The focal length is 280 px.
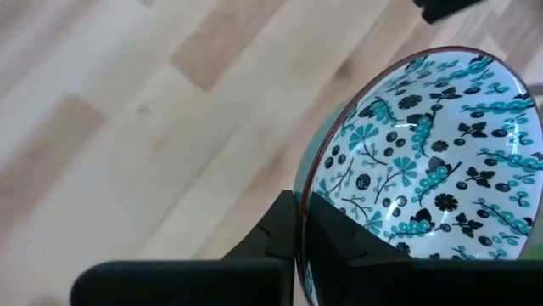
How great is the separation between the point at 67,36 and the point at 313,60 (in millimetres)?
227

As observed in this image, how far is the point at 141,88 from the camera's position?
0.818ft

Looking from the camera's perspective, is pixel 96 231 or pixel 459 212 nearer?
pixel 459 212

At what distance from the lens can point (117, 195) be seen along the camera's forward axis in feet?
0.812

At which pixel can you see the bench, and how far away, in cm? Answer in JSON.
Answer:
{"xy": [128, 102], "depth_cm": 24.7}

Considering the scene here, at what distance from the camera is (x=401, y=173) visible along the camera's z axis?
0.157 metres

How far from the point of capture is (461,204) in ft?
0.516

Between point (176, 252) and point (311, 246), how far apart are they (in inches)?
8.45

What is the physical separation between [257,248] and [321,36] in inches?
11.07

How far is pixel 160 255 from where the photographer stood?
0.852 ft

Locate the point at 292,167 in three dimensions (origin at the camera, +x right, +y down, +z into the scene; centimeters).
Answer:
(2.2, 1.3, 29.2)

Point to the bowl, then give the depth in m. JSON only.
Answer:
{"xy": [424, 153], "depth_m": 0.157}

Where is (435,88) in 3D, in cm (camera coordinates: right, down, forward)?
(8.2, -3.3, 13.7)

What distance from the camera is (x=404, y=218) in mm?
159

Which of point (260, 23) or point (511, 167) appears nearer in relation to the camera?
point (511, 167)

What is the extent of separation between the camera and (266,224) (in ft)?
0.249

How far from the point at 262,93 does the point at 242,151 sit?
0.062 metres

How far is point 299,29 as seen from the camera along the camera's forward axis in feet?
0.943

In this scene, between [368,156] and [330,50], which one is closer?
[368,156]
